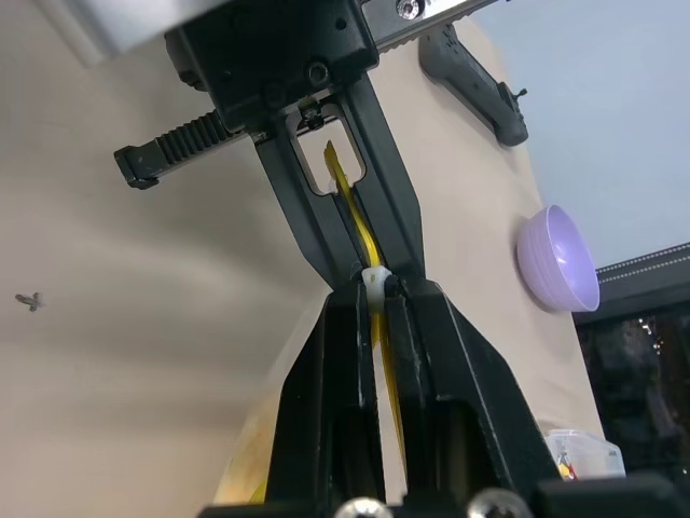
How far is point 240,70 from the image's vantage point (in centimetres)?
10.0

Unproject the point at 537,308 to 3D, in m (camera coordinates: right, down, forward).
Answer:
(0.223, 0.055, 0.481)

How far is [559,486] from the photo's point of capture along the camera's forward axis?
0.167 feet

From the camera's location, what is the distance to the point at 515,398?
0.210 ft

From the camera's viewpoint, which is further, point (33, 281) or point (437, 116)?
point (437, 116)

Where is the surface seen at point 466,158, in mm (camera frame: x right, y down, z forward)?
(145, -117, 491)

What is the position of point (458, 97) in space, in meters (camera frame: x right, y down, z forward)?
(0.150, -0.205, 0.538)

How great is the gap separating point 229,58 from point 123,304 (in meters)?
0.130

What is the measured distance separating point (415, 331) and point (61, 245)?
0.166 meters

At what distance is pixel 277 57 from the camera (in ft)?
0.322

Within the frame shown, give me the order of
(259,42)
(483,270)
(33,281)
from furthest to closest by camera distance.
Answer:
(483,270)
(33,281)
(259,42)

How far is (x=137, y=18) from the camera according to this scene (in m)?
0.070

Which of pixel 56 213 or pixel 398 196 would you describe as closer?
pixel 398 196

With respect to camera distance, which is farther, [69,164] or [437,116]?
[437,116]

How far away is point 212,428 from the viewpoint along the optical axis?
0.633ft

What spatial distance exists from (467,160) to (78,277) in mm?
424

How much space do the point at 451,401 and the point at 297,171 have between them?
0.074 meters

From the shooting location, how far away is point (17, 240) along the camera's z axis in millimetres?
166

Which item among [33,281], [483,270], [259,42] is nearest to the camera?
[259,42]

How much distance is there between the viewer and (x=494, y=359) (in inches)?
2.69

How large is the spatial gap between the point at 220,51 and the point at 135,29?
0.029 metres

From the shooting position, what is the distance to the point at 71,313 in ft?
0.560

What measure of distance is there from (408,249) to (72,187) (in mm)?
157
